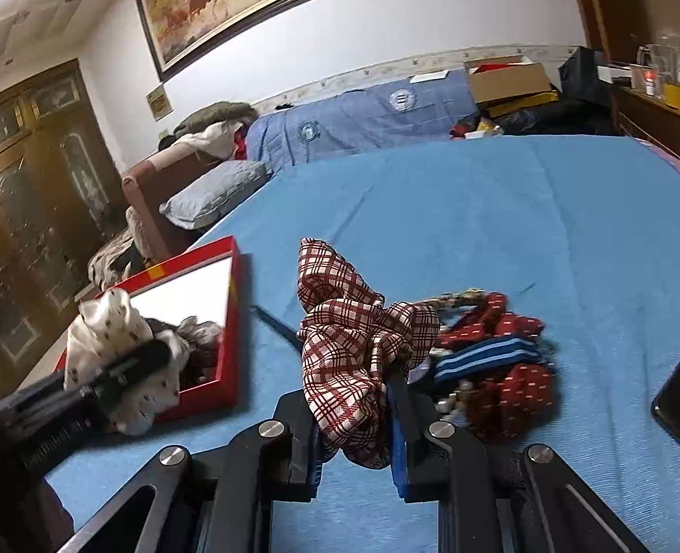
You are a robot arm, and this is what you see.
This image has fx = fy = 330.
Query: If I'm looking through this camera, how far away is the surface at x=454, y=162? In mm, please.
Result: Roughly 518 mm
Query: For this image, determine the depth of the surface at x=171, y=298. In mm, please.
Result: Roughly 396 mm
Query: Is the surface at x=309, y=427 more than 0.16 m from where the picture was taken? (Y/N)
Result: N
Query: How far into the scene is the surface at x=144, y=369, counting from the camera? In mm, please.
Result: Roughly 157 mm
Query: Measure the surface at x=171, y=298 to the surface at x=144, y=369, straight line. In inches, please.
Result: Roughly 10.5 in
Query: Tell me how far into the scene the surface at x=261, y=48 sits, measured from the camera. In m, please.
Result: Roughly 1.782 m
